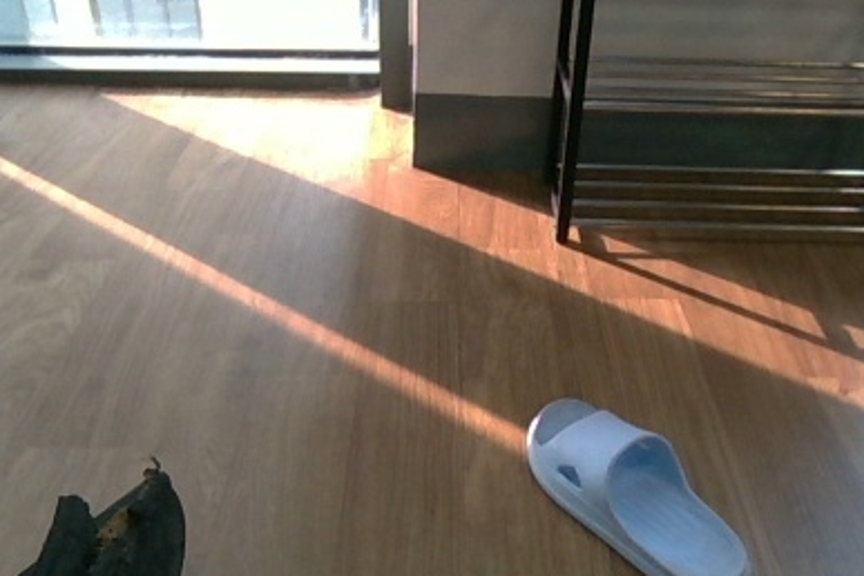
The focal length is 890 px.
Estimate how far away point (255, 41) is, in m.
1.659
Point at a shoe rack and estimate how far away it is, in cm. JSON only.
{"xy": [603, 195], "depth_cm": 125.5}
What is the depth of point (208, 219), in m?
1.186
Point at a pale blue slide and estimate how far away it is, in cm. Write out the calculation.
Location: (608, 472)
Edge pixels: (608, 542), (675, 458)
Size in the image = sqrt((675 - 608)**2 + (542 - 458)**2) = 107 px
Actual size ~ 9.4 cm
Depth = focal length * actual size / size in the image = 890 * 9.4 / 107 = 78.2 cm
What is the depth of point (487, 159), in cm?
131.8
